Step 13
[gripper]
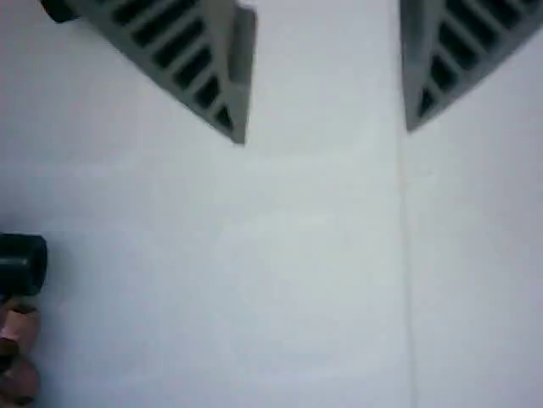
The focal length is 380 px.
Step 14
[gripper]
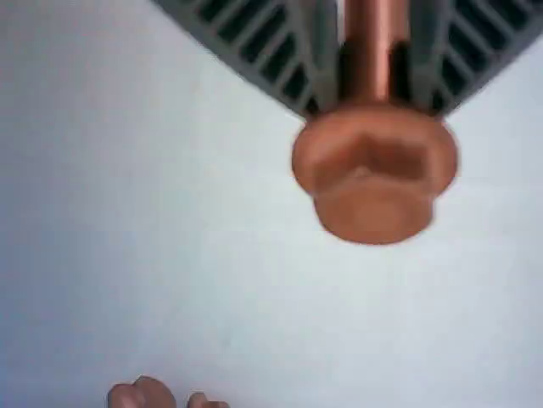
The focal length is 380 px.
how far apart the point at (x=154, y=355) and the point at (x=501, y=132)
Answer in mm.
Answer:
284 millimeters.
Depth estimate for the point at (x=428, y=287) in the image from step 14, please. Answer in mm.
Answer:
275 millimeters.
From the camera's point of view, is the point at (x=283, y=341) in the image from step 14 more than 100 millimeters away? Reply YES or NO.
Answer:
YES.
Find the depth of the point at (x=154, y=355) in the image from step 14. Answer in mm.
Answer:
279 millimeters.
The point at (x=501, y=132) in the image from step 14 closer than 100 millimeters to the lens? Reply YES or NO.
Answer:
NO.
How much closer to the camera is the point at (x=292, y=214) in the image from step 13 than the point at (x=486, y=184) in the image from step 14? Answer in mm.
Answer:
43 millimeters.
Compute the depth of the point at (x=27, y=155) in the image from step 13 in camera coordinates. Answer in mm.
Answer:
225 millimeters.
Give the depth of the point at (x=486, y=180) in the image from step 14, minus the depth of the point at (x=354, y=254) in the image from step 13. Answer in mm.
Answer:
45 millimeters.
